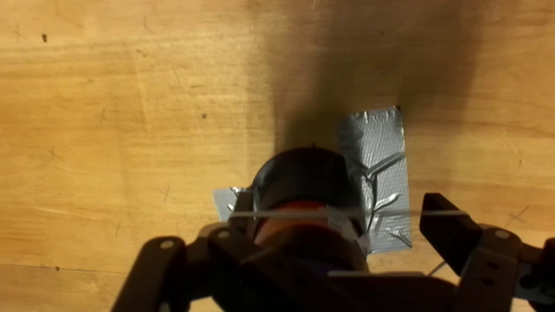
Compare the surface at x=161, y=222 with the surface at x=314, y=17: which one is closer to the camera?
A. the surface at x=314, y=17 B. the surface at x=161, y=222
-> A
depth of the surface at x=39, y=225
A. 13 inches B. 25 inches
-> A
How much depth separates the surface at x=281, y=261 from the surface at x=501, y=56?
A. 3 inches B. 5 inches C. 1 inch D. 10 inches
-> B
For this image, determine the depth of the surface at x=108, y=47.
A. 6 inches B. 10 inches
-> B
How far does the camera sit from the surface at x=303, y=147?
A. 10 inches B. 22 inches
-> A
Roughly how far is the surface at x=281, y=261 from the surface at x=501, y=56 in the actual scene?
A. 4 inches B. 2 inches C. 18 inches D. 9 inches
-> D
